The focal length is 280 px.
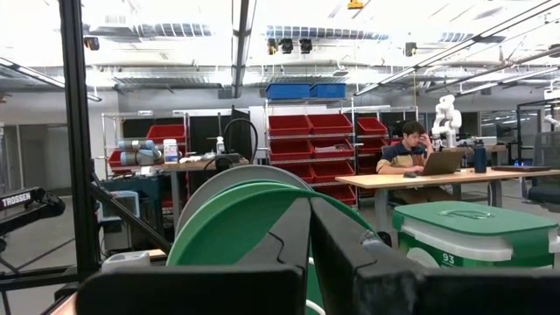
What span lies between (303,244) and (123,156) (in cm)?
263.0

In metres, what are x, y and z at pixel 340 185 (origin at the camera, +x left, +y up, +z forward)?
(-0.793, -0.360, 3.790)

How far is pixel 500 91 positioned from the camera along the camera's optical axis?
496.2 centimetres

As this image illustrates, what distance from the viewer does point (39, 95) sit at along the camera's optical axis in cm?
431.0

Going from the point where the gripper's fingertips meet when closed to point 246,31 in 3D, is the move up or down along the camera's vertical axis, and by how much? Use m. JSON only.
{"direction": "up", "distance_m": 1.233}

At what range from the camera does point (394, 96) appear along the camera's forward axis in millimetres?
5045

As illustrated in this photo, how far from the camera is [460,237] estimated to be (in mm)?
314

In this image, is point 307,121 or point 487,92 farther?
point 487,92

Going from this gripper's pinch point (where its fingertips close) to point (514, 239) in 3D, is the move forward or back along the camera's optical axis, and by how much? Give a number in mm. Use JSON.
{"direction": "forward", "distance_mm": 192}

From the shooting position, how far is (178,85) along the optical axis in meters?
4.69

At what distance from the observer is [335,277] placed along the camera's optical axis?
2.86 inches

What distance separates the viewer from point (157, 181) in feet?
7.64

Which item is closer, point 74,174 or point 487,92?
point 74,174

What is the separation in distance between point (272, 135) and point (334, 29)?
5.053 feet

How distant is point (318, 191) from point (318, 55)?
230.0 centimetres

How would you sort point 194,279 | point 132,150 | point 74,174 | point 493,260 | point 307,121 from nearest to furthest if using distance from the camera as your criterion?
1. point 194,279
2. point 493,260
3. point 74,174
4. point 132,150
5. point 307,121

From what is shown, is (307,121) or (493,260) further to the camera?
(307,121)

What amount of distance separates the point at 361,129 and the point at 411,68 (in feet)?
5.05

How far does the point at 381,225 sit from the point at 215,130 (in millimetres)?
2732

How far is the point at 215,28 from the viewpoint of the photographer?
3.27 m

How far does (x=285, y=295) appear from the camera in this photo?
35mm

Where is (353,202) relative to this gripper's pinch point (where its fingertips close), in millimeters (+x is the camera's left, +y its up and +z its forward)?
(-956, -563, 3670)

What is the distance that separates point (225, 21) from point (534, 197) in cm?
370.4

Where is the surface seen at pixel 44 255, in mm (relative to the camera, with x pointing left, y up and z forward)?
(2343, -957, 2765)

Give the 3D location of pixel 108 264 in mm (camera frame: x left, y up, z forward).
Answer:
(391, -240, 636)

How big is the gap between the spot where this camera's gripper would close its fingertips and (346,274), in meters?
0.05

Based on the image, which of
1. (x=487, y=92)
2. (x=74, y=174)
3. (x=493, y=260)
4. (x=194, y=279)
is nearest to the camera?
(x=194, y=279)
